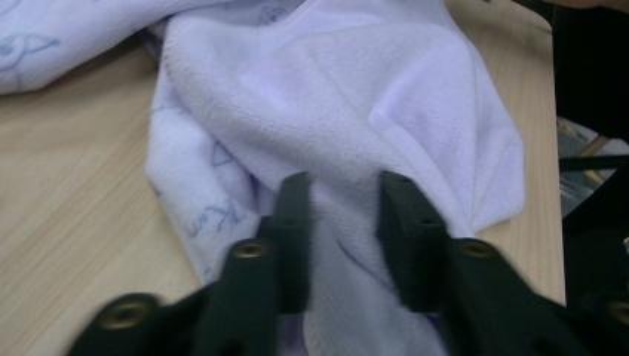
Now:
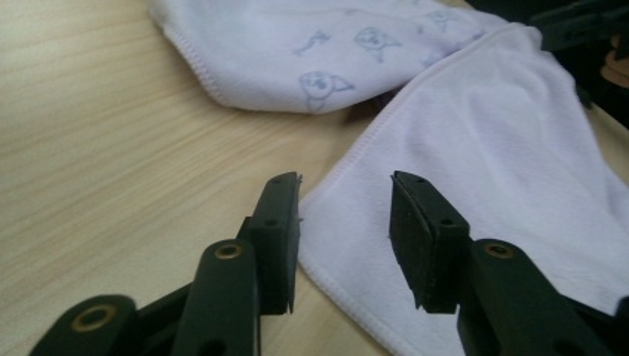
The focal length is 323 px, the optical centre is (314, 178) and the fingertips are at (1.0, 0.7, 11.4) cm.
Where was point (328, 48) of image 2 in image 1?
[38, 2]
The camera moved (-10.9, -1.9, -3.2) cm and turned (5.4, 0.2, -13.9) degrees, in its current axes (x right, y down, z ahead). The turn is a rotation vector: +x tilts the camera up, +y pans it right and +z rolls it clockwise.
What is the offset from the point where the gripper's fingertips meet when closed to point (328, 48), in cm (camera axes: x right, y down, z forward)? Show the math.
Same point in image 1: (38, 2)
Lens distortion: small
Corrected for the turn = (38, 2) rotated by (-5.4, -0.2, 13.9) degrees = (95, -18)
Disparity in x = 95 − 328 = -233 px
Pixels from centre = 95 − 314 = -219 px
Depth = (focal length × move right − pixels from centre × move ahead) ÷ disparity = (323 × (-10.9) − (-219) × (-3.2)) ÷ (-233) = (-3520.7 − 700.8) ÷ (-233) = -4221.5 ÷ (-233) = 18.1 cm
Right of the camera = (x − centre x) × depth ÷ focal length = (328 − 314) × 18.1 ÷ 323 = 0.8 cm
Down from the camera = (y − centre y) × depth ÷ focal length = (48 − 178) × 18.1 ÷ 323 = -7.3 cm
From the fingertips = (right, down, depth) − fingertips = (0.8, -7.3, 18.1) − (1.0, 0.7, 11.4) = (-0.2, -8.0, 6.7) cm
Is that point where the fingertips would close? no
